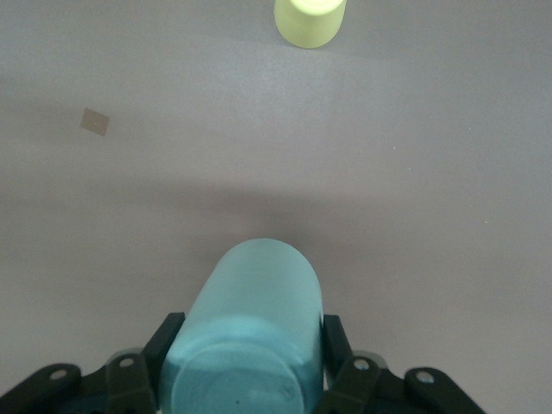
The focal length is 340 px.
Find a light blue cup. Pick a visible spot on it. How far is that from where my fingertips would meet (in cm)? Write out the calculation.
Where the fingertips would meet: at (256, 329), depth ~ 16.4 cm
Light blue cup: at (244, 355), depth ~ 11.4 cm
Forward = object depth - fingertip depth = 11.4 - 16.4 = -5.0 cm
Right of the fingertips ~ -0.1 cm
Down from the fingertips ~ -0.9 cm
Total distance = sqrt(forward**2 + right**2 + down**2) = sqrt((-5.0)**2 + (-0.1)**2 + (-0.9)**2) = 5.1 cm
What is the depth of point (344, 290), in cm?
43.9
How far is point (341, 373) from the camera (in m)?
0.11
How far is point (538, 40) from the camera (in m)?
0.37
